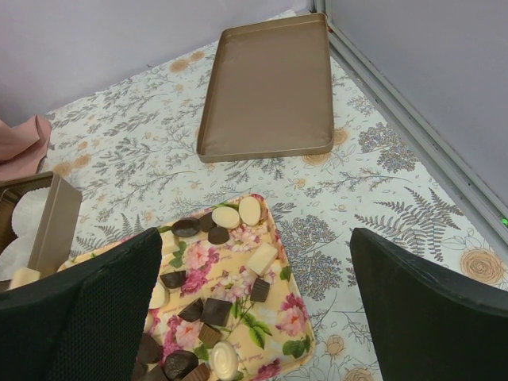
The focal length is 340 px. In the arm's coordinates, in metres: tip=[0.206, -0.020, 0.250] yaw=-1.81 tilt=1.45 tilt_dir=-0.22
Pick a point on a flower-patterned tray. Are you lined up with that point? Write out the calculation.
Flower-patterned tray: at (268, 331)
Going straight down, the gripper lands at: (308, 337)
Gap right in the picture ~ -0.043 m
Gap up in the picture ~ 0.010 m
Picture right, in the arm's axes = (cos(yaw), sin(yaw)) = (cos(-1.81), sin(-1.81)) = (-0.237, -0.972)
Picture up, in the arm's axes = (-sin(yaw), cos(yaw)) = (0.972, -0.237)
Move = gap right * picture right + gap up * picture up = -0.043 * (-0.237, -0.972) + 0.010 * (0.972, -0.237) = (0.020, 0.039) m
Goal = tip + move = (0.206, -0.020) + (0.020, 0.039) = (0.226, 0.019) m
Distance to move = sqrt(0.020**2 + 0.039**2) = 0.044 m
Lined up (within 0.02 m)? 0.044 >= 0.02, so no
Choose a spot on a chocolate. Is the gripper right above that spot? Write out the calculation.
Chocolate: at (217, 307)
Going straight down, the gripper lands at: (308, 337)
Gap right in the picture ~ -0.096 m
Gap up in the picture ~ 0.033 m
Picture right, in the arm's axes = (cos(yaw), sin(yaw)) = (cos(-1.81), sin(-1.81)) = (-0.237, -0.972)
Picture up, in the arm's axes = (-sin(yaw), cos(yaw)) = (0.972, -0.237)
Move = gap right * picture right + gap up * picture up = -0.096 * (-0.237, -0.972) + 0.033 * (0.972, -0.237) = (0.055, 0.085) m
Goal = tip + move = (0.206, -0.020) + (0.055, 0.085) = (0.261, 0.065) m
Distance to move = sqrt(0.055**2 + 0.085**2) = 0.101 m
Lined up (within 0.02 m)? 0.101 >= 0.02, so no
